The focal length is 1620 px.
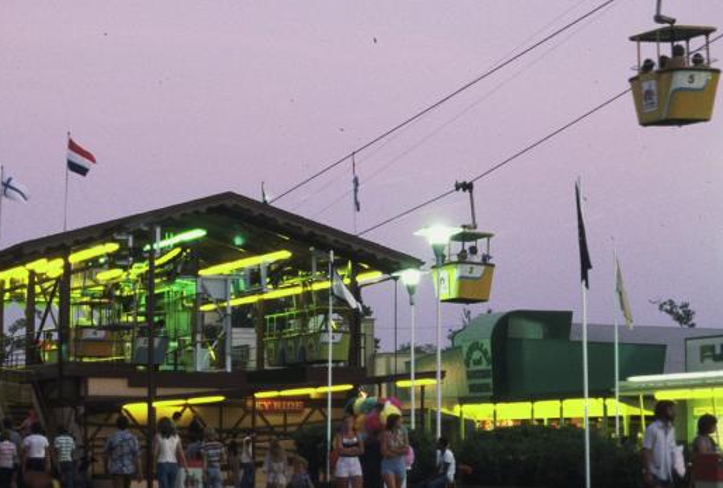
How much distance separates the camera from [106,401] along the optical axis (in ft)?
156

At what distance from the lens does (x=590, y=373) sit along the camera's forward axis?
5164cm

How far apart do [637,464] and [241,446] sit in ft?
78.2

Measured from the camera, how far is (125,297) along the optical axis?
5327cm

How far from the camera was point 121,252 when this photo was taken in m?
48.2

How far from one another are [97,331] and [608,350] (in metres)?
16.3

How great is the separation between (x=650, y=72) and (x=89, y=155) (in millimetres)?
28955

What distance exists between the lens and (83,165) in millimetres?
49284

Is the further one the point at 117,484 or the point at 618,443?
the point at 618,443

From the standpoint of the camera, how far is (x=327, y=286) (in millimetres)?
50563

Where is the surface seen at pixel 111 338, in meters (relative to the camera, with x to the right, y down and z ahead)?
(-7.47, 2.82, 48.29)

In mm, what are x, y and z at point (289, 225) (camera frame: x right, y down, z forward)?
(-2130, -537, 47521)

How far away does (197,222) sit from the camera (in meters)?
47.1

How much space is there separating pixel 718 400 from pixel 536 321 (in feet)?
39.4

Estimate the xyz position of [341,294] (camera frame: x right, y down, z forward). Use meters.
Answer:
(-0.63, 1.57, 50.17)

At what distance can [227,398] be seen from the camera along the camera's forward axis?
5151 centimetres

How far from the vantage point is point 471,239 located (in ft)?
143

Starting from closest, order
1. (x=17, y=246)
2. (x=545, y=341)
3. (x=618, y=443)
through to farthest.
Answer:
(x=618, y=443) → (x=17, y=246) → (x=545, y=341)

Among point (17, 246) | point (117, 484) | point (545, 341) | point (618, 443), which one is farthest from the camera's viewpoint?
point (545, 341)

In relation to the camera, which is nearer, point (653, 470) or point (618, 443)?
point (653, 470)

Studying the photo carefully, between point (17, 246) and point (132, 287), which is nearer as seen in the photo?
point (17, 246)

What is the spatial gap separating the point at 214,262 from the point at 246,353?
342 cm

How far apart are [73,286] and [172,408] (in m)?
5.35
